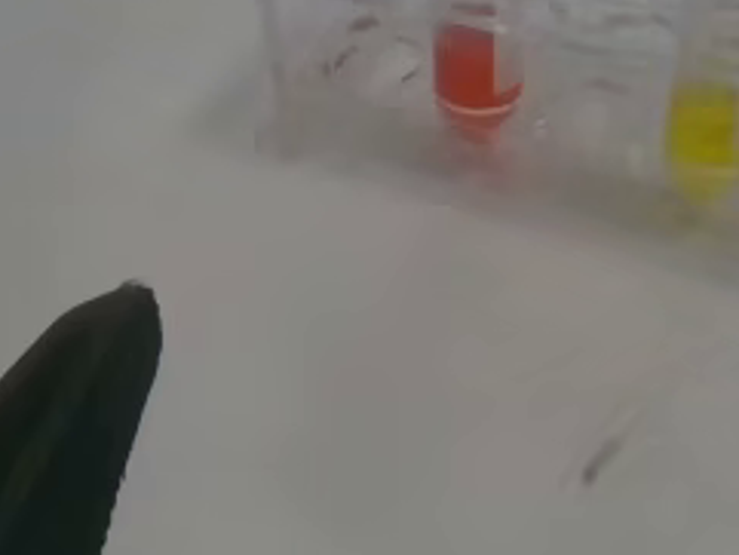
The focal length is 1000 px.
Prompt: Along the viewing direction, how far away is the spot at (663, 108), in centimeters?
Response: Around 30.7 cm.

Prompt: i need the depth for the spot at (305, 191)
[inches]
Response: Around 13.5 in.

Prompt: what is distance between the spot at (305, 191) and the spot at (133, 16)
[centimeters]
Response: Around 14.5 cm.

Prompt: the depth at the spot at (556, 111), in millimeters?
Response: Around 321 mm.

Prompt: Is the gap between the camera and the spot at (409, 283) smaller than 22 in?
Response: Yes.

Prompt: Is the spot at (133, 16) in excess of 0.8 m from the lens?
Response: No.

